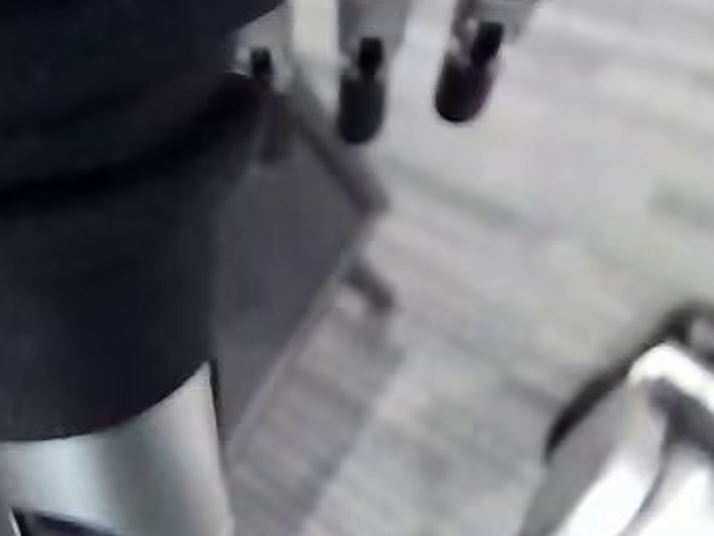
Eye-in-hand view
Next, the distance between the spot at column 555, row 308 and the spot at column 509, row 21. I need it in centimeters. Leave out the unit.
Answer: 50.4
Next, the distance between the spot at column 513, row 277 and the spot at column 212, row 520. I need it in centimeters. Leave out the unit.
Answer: 56.1
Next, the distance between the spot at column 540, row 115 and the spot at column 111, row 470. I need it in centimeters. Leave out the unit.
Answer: 64.1
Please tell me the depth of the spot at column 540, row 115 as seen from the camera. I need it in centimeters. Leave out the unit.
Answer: 65.1
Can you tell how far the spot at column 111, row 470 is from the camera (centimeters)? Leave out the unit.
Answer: 7.6
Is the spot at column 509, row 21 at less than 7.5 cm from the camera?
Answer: No
